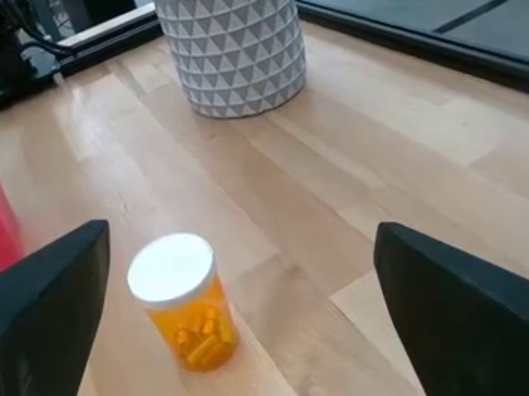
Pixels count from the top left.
Q1. The white cap at (170, 274) right of the gripper?
A1. no

Q2. According to the camera on the gripper, do we move up or down to point at the white cap at (170, 274)?
A2. down

